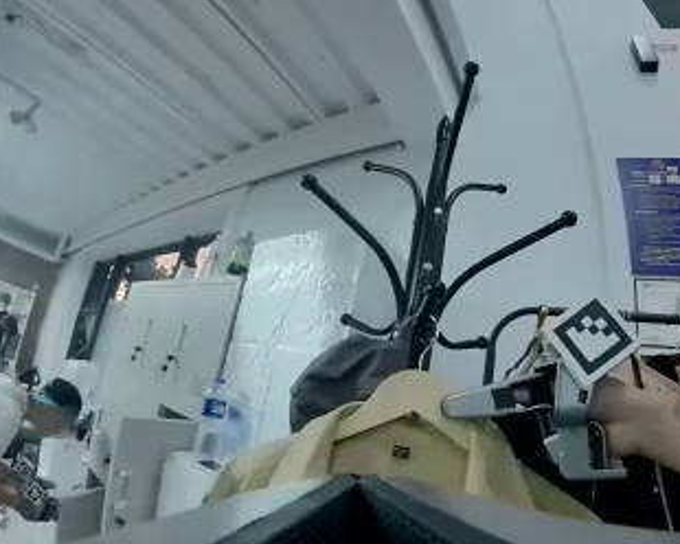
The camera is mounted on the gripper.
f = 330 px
At what distance from the camera does pixel (191, 194) appear?
Answer:
2.46 metres
Of pixel (367, 159) and pixel (42, 231), which has the smaller depth?
Answer:
Pixel (367, 159)
Give me the depth of pixel (253, 121).
Answer:
1.91 metres
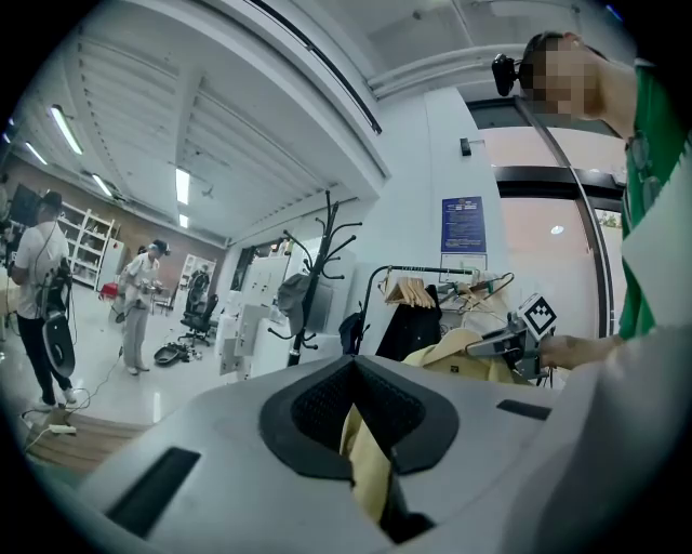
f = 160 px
At what distance from the camera does pixel (463, 162) appear?
Answer:
1.08 metres
Of pixel (444, 226) and pixel (197, 252), which has the smaller depth?
Answer:
Pixel (444, 226)
Give me the depth of pixel (257, 201).
Answer:
2.56 metres
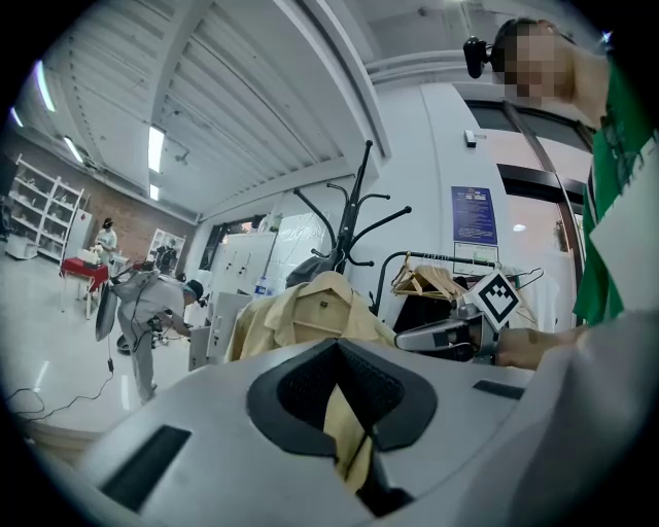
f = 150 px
At what distance from the camera does pixel (207, 232) appear?
Answer:
3.77 metres
Of pixel (403, 341) and pixel (381, 248), which has the smaller depth?
Answer:
Pixel (403, 341)
Give me the depth of pixel (298, 234).
Answer:
0.95 metres
